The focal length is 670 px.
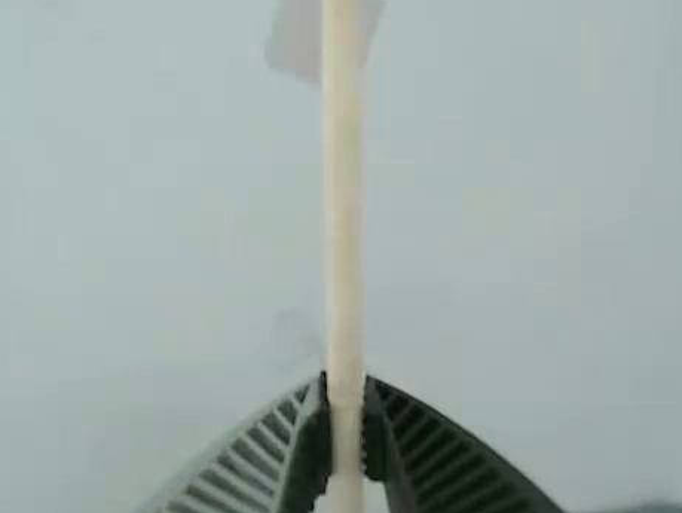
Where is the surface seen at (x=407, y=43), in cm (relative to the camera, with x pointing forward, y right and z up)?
(41.4, 4.1, 12.9)

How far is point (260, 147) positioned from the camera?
0.421m

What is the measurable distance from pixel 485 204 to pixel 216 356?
0.215 m

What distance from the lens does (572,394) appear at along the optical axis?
577 mm

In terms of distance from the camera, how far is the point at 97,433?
1.478ft

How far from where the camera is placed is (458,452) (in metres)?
0.102

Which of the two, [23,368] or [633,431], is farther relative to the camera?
[633,431]

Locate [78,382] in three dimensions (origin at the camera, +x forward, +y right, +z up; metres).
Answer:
(0.437, -0.166, -0.080)

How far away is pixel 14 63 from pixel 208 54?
102mm

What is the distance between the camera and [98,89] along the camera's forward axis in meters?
0.392

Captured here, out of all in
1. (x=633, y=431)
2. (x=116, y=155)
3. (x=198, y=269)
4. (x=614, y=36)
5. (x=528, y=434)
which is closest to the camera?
(x=116, y=155)

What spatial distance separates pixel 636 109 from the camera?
49.7cm

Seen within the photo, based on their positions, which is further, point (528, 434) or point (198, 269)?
point (528, 434)

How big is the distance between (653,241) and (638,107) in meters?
0.119

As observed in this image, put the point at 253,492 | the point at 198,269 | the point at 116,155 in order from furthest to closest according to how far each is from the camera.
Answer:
the point at 198,269 > the point at 116,155 > the point at 253,492

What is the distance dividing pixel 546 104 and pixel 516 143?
0.034 meters

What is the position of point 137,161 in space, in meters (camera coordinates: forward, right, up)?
(0.408, -0.119, 0.056)

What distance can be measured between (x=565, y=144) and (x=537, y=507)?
43.5cm

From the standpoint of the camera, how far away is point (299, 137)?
1.398 ft

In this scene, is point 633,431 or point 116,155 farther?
point 633,431

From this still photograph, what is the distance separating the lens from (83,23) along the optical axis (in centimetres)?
38.1

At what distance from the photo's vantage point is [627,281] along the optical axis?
1.816ft

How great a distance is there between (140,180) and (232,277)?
82 millimetres
